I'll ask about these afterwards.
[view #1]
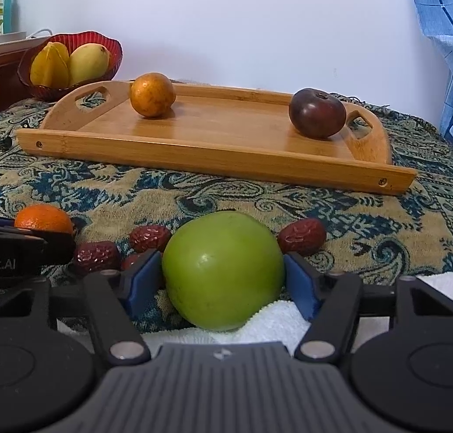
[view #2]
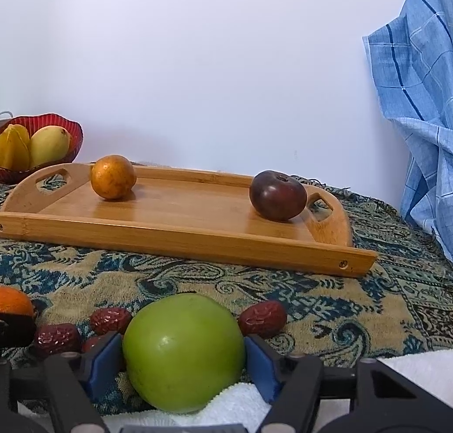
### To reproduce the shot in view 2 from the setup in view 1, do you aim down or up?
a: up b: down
a

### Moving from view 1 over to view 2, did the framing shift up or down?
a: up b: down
a

